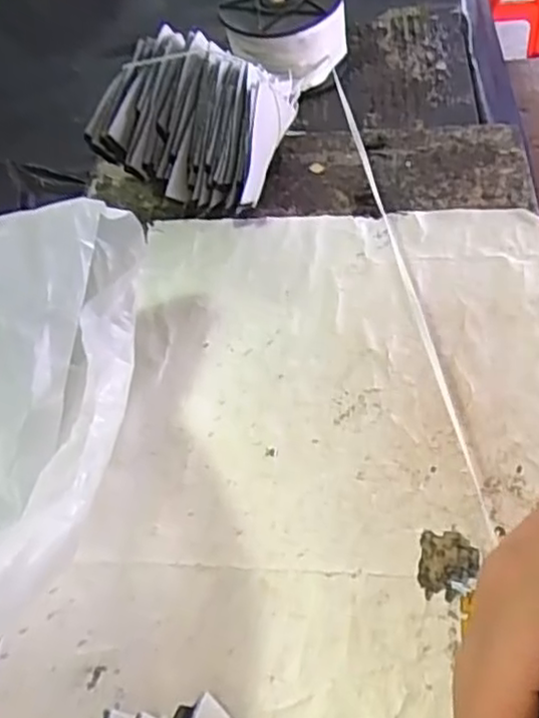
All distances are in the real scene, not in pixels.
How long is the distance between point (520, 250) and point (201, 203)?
0.194 m

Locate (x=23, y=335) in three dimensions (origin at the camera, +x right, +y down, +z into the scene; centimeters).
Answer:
(-9.8, -0.9, 28.5)

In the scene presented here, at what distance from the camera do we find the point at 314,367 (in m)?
0.369

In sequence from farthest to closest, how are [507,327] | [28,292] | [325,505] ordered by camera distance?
[507,327], [325,505], [28,292]

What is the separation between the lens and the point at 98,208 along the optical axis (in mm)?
325

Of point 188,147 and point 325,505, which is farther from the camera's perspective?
point 188,147

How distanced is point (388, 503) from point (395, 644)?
6.0 centimetres

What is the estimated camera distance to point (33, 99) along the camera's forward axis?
2.013ft

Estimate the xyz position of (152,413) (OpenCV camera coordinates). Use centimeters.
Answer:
(-5.9, 2.8, 36.3)

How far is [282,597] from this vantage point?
0.299 meters

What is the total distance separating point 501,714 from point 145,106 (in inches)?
14.63

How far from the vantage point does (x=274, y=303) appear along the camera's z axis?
401 mm

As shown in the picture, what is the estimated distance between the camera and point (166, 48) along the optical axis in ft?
1.452

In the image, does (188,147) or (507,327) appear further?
(188,147)

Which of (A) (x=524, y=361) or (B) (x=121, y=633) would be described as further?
(A) (x=524, y=361)

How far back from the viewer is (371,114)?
0.511 metres

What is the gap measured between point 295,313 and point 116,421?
0.433 ft

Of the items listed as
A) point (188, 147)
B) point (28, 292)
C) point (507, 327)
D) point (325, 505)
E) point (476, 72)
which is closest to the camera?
point (28, 292)

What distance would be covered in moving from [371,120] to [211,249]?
16.9cm

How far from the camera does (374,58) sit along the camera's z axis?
558 mm

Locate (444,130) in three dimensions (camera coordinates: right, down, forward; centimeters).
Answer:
(12.0, -15.7, 47.7)

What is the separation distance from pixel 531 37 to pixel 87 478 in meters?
2.058

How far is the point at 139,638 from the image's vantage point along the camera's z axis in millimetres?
296
